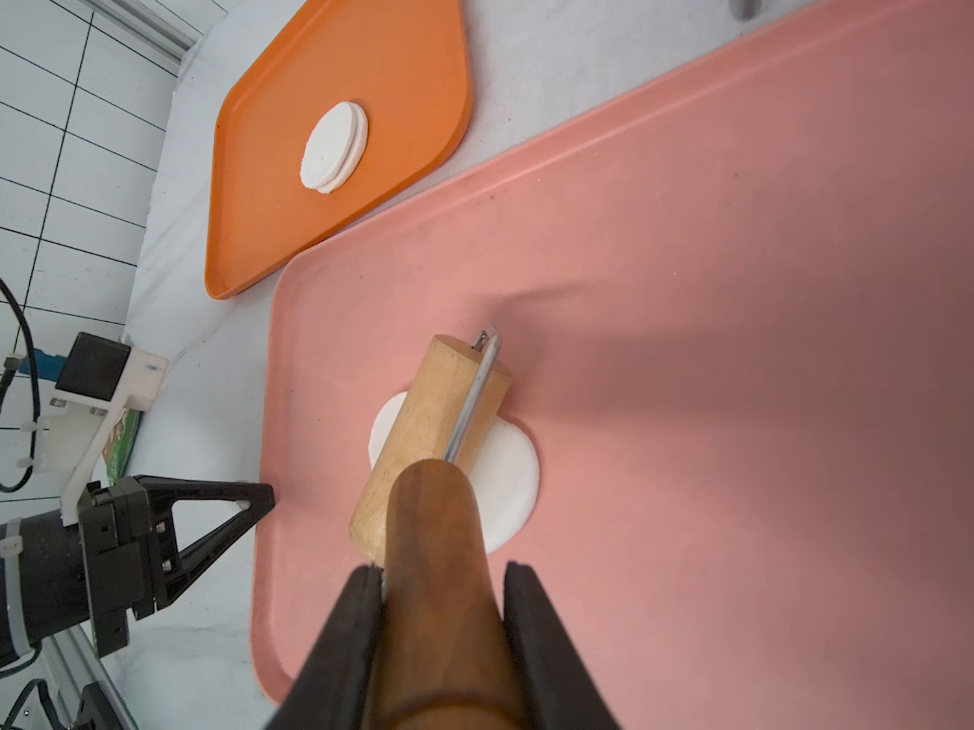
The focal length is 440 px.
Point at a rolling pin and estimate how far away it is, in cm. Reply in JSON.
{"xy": [421, 431], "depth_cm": 17.5}
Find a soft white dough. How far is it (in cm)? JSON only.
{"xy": [330, 139], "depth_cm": 31.3}
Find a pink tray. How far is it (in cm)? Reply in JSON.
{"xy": [772, 266], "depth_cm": 15.1}
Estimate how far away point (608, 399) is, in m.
0.176
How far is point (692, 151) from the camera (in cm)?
17.3
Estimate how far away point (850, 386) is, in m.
0.134
